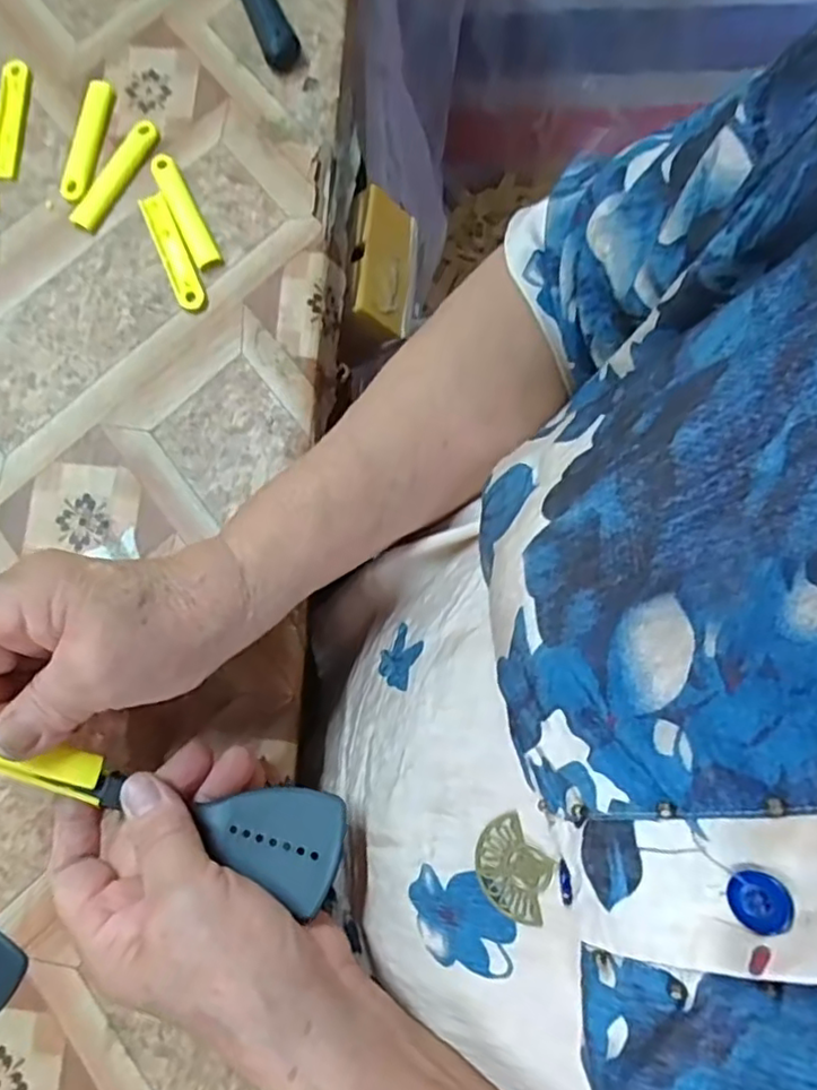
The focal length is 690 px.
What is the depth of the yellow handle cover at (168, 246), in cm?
38.0
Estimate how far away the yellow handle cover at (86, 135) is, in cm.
39.5
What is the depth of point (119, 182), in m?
0.390
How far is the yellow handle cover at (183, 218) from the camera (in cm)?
38.3
